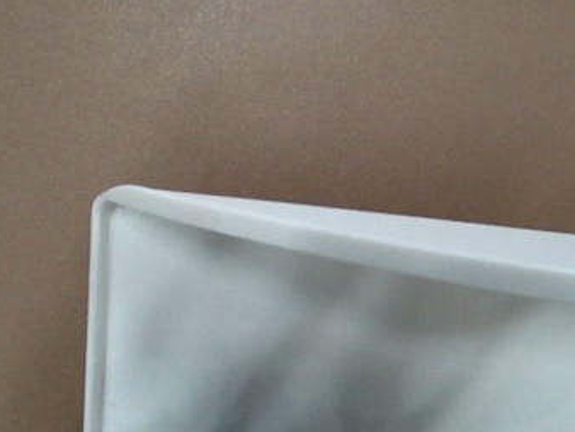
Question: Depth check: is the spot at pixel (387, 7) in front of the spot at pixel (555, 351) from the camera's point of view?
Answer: no

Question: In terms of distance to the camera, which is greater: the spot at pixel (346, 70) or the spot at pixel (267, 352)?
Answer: the spot at pixel (346, 70)

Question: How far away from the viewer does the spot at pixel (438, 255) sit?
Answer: 0.108 meters

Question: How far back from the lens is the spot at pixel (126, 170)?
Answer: 0.222 meters

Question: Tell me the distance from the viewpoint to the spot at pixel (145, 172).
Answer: 0.222 meters

